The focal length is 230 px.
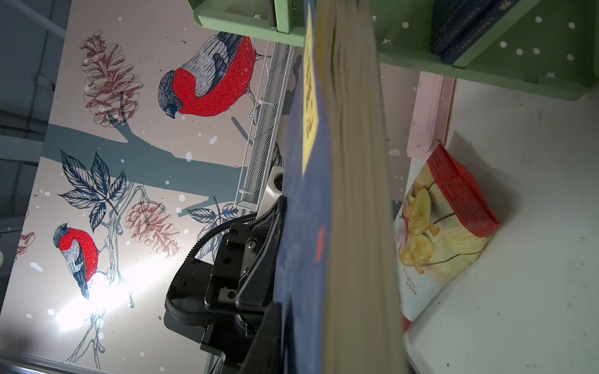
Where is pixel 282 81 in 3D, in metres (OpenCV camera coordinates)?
(-0.041, -0.241, 0.561)

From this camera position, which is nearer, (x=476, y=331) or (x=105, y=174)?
(x=476, y=331)

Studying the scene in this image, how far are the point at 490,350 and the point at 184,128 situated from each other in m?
0.691

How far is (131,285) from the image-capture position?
0.610m

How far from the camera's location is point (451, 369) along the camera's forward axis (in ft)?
0.987

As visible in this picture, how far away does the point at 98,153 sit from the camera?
613mm

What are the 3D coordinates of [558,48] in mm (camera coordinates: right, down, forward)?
(229, -115, 202)

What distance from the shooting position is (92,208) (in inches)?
24.12

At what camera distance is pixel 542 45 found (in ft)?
0.667

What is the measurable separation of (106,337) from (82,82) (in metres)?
0.630

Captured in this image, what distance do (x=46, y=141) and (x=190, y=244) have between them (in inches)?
18.36

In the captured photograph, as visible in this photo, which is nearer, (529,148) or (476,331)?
(529,148)

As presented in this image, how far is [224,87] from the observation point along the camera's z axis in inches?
23.86

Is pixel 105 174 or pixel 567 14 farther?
pixel 105 174

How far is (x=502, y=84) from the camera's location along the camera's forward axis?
0.198 m

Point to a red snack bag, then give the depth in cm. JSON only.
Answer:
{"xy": [446, 233], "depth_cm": 28.8}

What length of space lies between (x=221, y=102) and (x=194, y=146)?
129 mm

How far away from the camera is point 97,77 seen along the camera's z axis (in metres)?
0.612
